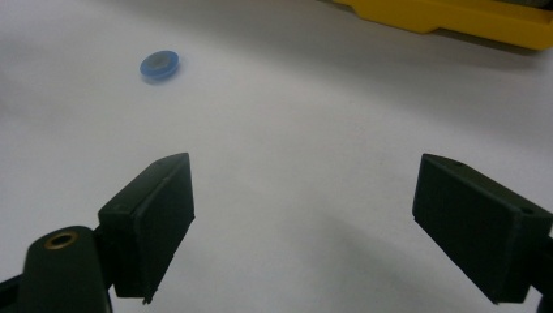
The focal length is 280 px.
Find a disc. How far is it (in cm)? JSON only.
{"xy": [159, 65], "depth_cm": 21.0}
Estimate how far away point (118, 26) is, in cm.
25.5
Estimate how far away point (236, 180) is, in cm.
15.8
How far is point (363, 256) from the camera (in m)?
0.130
